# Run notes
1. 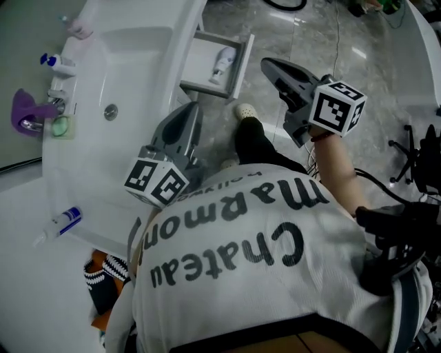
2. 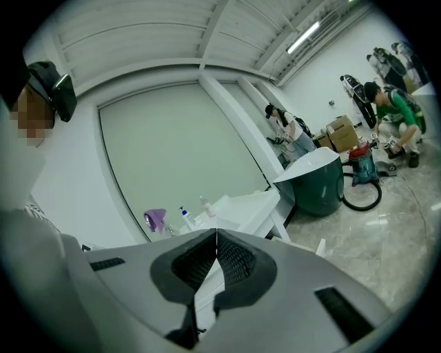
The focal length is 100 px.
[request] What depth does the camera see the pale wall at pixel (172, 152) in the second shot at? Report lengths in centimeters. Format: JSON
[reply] {"result_cm": 98.3}
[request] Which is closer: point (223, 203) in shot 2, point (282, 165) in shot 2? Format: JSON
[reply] {"result": "point (223, 203) in shot 2"}
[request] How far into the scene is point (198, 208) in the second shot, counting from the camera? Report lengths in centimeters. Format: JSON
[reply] {"result_cm": 96.5}
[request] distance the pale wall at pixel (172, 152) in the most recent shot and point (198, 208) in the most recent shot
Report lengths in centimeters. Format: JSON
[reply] {"result_cm": 61.7}
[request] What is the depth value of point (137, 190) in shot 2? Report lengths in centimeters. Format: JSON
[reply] {"result_cm": 77.5}
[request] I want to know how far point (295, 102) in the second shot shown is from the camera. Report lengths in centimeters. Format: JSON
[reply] {"result_cm": 236.9}
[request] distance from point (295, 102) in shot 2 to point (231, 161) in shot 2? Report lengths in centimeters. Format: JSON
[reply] {"result_cm": 330.8}
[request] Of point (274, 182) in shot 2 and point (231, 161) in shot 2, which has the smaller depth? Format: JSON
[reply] {"result": "point (274, 182) in shot 2"}
